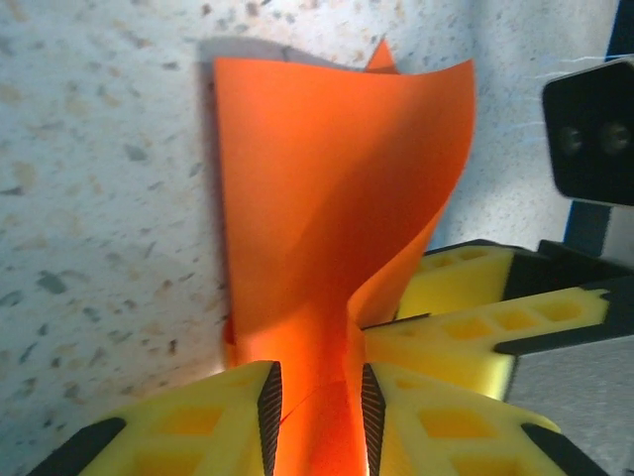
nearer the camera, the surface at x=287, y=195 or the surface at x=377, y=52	The surface at x=287, y=195
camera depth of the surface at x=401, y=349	94 mm
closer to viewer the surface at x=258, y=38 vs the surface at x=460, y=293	The surface at x=258, y=38
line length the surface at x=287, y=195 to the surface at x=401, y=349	47 mm
